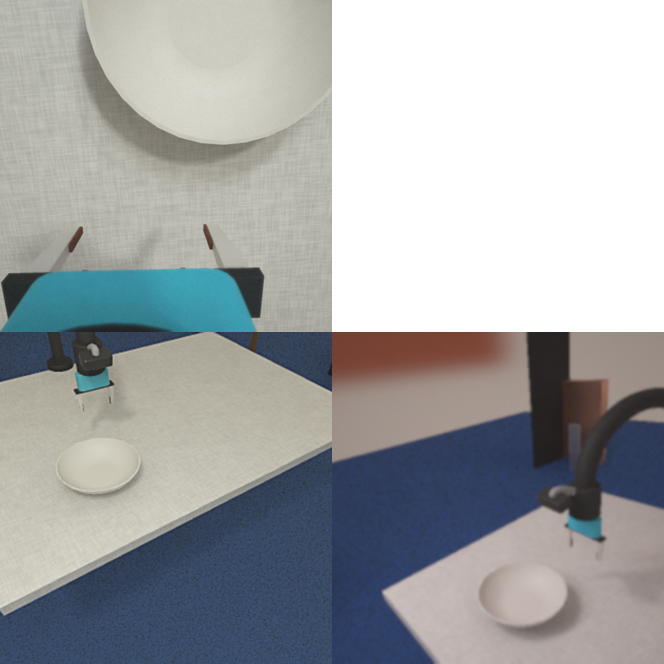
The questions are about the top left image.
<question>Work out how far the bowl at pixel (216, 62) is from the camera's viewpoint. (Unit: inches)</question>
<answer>8.4 inches.</answer>
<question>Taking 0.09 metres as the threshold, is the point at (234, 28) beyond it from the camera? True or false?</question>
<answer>True.</answer>
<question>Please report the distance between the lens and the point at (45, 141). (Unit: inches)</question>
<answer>9.1 inches.</answer>
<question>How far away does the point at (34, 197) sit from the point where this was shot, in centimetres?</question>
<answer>24.3 centimetres.</answer>
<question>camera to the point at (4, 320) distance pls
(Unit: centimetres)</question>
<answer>27.7 centimetres.</answer>
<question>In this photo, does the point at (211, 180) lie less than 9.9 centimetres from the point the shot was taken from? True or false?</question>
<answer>False.</answer>
